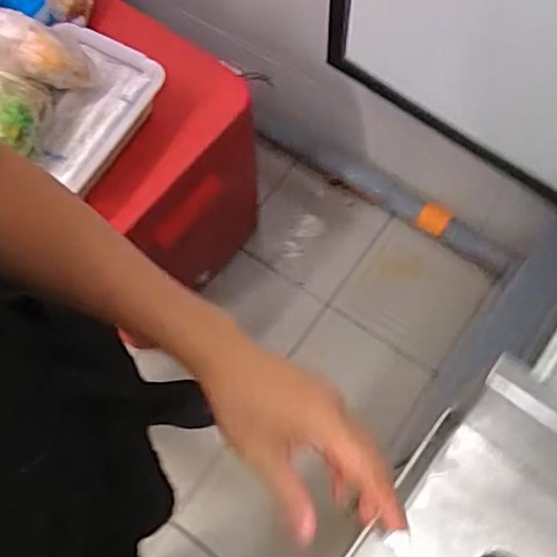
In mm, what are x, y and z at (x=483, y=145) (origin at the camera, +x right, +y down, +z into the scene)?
(358, -233, 1102)

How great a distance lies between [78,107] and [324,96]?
0.725 metres

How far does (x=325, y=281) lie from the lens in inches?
62.74

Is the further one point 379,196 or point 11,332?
point 379,196

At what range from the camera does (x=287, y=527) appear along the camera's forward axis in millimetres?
1350

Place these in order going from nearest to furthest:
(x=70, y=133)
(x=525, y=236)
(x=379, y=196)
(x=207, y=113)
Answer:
1. (x=70, y=133)
2. (x=207, y=113)
3. (x=525, y=236)
4. (x=379, y=196)

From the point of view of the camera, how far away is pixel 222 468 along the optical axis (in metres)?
1.425

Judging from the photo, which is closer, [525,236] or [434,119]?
[434,119]

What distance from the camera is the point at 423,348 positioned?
149.2 cm

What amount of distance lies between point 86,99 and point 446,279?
921 millimetres

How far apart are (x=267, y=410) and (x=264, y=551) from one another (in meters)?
1.050

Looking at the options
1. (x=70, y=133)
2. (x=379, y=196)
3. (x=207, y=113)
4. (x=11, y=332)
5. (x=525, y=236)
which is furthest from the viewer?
(x=379, y=196)

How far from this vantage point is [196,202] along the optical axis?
1.162 meters

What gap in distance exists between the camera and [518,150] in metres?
1.068

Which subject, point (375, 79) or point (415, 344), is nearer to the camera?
point (375, 79)

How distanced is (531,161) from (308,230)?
682 millimetres

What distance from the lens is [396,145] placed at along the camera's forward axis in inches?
58.15

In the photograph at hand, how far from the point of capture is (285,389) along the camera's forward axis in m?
0.416

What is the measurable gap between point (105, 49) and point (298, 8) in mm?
648

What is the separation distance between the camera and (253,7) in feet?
5.354

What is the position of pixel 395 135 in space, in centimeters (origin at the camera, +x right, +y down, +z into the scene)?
(27.3, -33.4, 146.9)

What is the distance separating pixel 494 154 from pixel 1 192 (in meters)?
0.921

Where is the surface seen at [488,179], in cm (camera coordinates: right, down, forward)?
(45.1, -21.5, 135.7)
